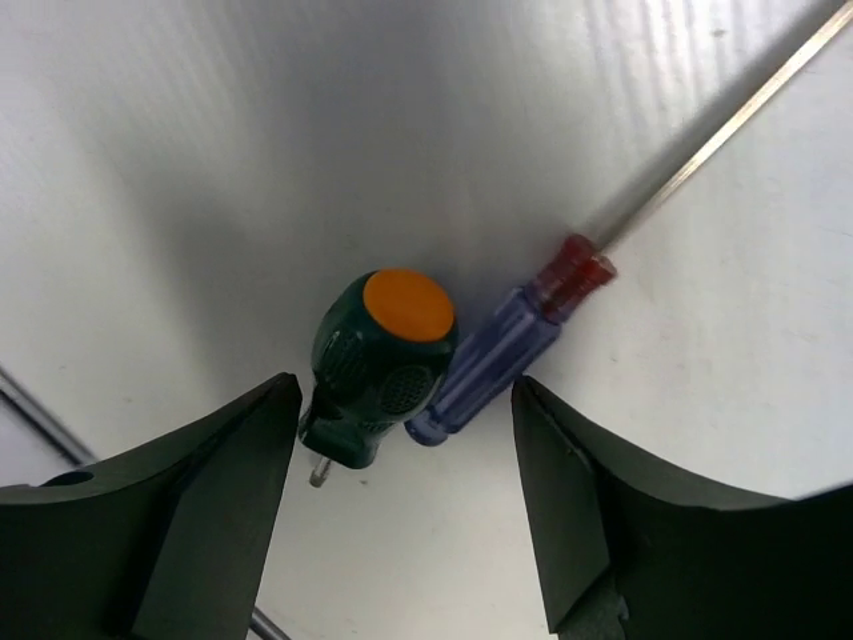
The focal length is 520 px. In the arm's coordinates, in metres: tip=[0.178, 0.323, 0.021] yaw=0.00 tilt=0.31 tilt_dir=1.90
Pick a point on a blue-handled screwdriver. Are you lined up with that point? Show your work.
Blue-handled screwdriver: at (496, 371)
Spot straight below the gripper: (404, 386)
Error right in the image ≈ 0.026 m
Error up in the image ≈ 0.008 m
Image right, in the arm's axes = (cos(yaw), sin(yaw)) = (cos(0.00), sin(0.00)) = (1.000, 0.000)
Image up, in the arm's axes = (-sin(yaw), cos(yaw)) = (0.000, 1.000)
Move = error right · image right + error up · image up = 0.026 · (1.000, 0.000) + 0.008 · (0.000, 1.000) = (0.026, 0.008) m
New position = tip + move = (0.178, 0.323) + (0.026, 0.008) = (0.204, 0.331) m
Length of the move = √(0.026² + 0.008²) = 0.027 m
Lined up (within 0.02 m)? 0.027 ≥ 0.02, so no
